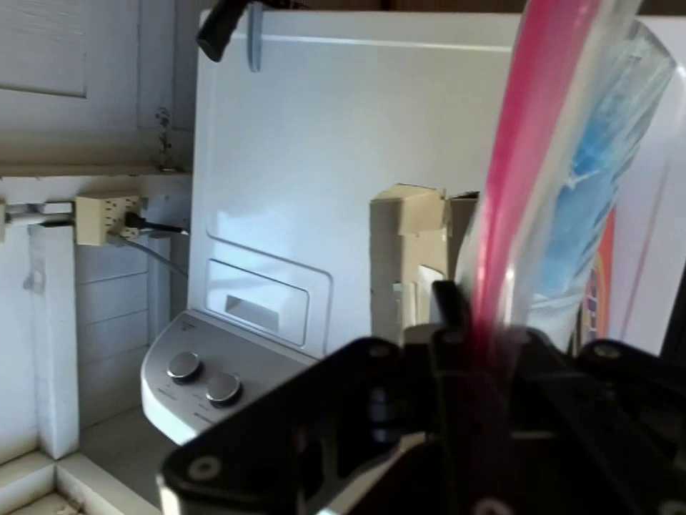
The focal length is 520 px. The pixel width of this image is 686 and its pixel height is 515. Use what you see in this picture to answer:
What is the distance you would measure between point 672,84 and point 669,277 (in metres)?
0.195

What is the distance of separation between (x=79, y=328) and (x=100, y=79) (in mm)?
457

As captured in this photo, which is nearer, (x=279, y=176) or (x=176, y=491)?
(x=176, y=491)

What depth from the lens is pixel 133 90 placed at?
1005mm

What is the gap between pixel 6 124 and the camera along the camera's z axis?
840 mm

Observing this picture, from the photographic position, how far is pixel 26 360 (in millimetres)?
930

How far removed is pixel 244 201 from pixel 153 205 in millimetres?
288

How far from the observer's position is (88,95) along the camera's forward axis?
0.938 meters

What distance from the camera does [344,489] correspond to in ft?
0.370

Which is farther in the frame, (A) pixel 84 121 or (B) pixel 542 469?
(A) pixel 84 121

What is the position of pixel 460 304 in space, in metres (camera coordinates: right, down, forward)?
(0.033, 0.013, 0.147)

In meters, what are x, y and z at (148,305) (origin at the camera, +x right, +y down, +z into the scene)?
(-0.412, 0.101, 1.125)

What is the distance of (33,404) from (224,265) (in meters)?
0.439

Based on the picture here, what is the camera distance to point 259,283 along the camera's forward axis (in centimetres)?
86.2

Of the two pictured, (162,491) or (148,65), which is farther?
(148,65)

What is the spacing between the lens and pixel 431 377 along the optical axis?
106 millimetres

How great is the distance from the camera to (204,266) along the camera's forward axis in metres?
0.924
